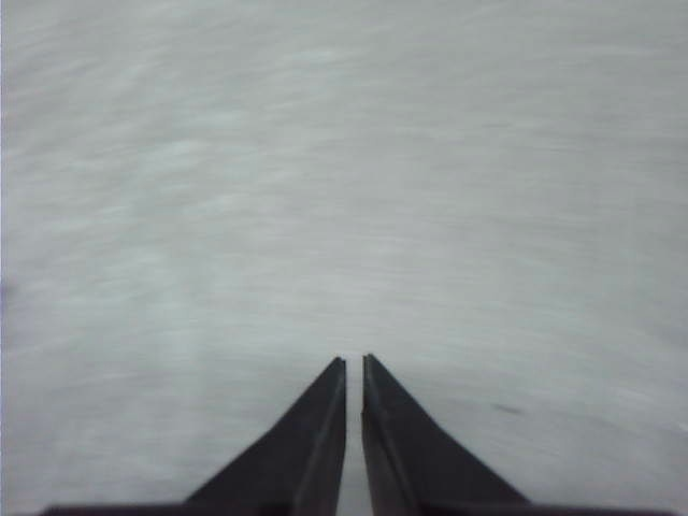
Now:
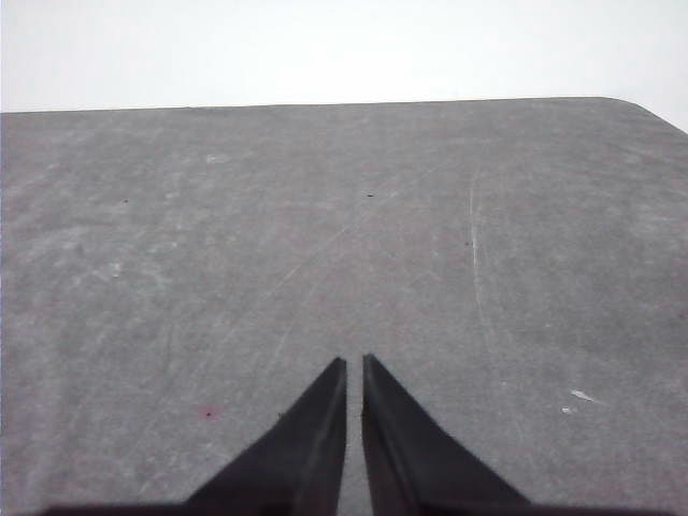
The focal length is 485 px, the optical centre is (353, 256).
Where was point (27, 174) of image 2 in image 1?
[117, 65]
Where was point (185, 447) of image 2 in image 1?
hidden
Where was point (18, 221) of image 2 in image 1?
[119, 129]
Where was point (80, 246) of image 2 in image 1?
[185, 169]
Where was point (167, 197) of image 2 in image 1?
[265, 110]
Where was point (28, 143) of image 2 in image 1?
[112, 21]
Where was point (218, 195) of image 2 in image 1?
[319, 111]
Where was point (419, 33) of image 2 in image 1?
out of view
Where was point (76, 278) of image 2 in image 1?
[188, 210]
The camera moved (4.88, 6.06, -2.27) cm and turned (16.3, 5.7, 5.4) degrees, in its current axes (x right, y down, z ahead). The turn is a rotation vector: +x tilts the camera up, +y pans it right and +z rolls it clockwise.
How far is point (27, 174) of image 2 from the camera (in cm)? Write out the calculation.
Same point in image 1: (117, 65)
Lens distortion: small
Without the rotation = (117, 65) rotated by (-16.3, -5.7, -5.4) degrees = (61, 230)
Shift in y = 230 - 174 = 56 px
Pixels from centre = 230 - 256 = -26 px
Depth = (focal length · move down - pixels from centre · move ahead) / shift = (485 · 6.06 - (-26) · (-2.27)) / 56 = (2939.1 - 59.02) / 56 = 2880.08 / 56 = 51.4 cm
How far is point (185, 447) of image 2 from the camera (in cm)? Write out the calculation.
Same point in image 1: hidden, so can't triangulate
Depth ≈ 23.4 cm
